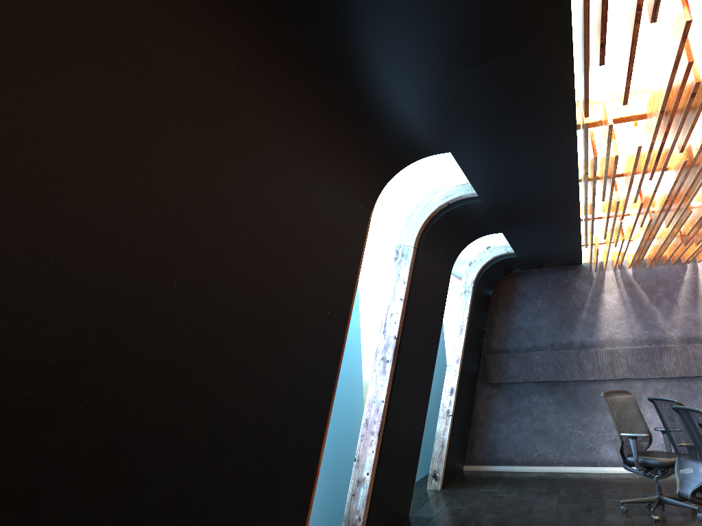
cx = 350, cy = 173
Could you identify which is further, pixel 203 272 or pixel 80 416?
pixel 203 272

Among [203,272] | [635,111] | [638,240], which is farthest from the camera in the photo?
[638,240]

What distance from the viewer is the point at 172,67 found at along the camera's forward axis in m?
2.33

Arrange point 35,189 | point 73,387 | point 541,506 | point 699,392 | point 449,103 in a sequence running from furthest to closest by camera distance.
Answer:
1. point 699,392
2. point 541,506
3. point 449,103
4. point 73,387
5. point 35,189

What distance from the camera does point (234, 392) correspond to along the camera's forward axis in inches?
119

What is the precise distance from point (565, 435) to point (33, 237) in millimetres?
9276

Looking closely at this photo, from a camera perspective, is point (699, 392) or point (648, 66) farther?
point (699, 392)

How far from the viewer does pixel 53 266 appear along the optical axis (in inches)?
76.1

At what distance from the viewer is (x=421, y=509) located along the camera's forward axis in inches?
275

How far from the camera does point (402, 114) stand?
147 inches

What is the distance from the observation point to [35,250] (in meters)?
1.86

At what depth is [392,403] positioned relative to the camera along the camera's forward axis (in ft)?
18.1

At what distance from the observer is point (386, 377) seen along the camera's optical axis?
17.9ft

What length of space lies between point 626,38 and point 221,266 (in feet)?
7.21

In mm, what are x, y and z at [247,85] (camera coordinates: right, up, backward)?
(-476, 399, -2755)

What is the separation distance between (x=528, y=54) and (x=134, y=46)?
193 cm

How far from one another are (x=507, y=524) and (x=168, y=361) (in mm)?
5131

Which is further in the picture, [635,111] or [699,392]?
[699,392]

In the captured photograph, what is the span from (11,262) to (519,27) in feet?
7.53

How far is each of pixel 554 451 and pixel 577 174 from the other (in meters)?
6.02

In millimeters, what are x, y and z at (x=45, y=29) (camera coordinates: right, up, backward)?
(-921, 432, -1812)

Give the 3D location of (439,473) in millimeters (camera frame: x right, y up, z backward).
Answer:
(1188, -4061, -8111)

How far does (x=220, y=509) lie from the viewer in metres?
3.01
